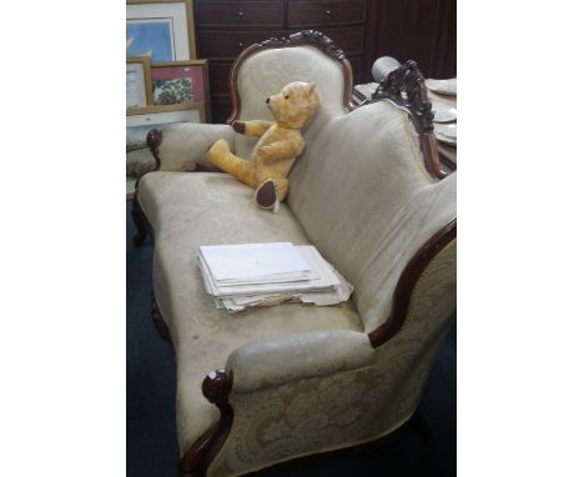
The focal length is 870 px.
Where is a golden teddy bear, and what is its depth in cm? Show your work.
Pixel: (271, 144)
Opposite edges: (247, 185), (307, 83)
Apparent span = sqrt((307 - 247)**2 + (185 - 83)**2) = 118 px
Physical span ~ 39.1 cm
Distance = focal length * physical span / apparent span = 870 * 39.1 / 118 = 288.3 cm
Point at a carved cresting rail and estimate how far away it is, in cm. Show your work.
Pixel: (416, 106)
Opposite edges: (396, 69), (442, 177)
Apparent span = sqrt((442 - 396)**2 + (177 - 69)**2) = 117 px
Physical span ~ 32.4 cm
Distance = focal length * physical span / apparent span = 870 * 32.4 / 117 = 240.9 cm
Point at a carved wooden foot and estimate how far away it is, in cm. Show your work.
Pixel: (139, 225)
Opposite edges: (136, 190), (140, 245)
Apparent span = sqrt((140 - 136)**2 + (245 - 190)**2) = 55 px
Physical span ~ 21.2 cm
Distance = focal length * physical span / apparent span = 870 * 21.2 / 55 = 335.3 cm
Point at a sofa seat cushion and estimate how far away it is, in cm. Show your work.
Pixel: (184, 285)
Opposite edges: (204, 172), (216, 420)
Apparent span = sqrt((216 - 204)**2 + (420 - 172)**2) = 248 px
Physical span ~ 71.3 cm
Distance = focal length * physical span / apparent span = 870 * 71.3 / 248 = 250.1 cm
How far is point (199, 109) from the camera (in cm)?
402.1
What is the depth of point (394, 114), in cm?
242.5
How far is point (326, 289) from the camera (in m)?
2.353
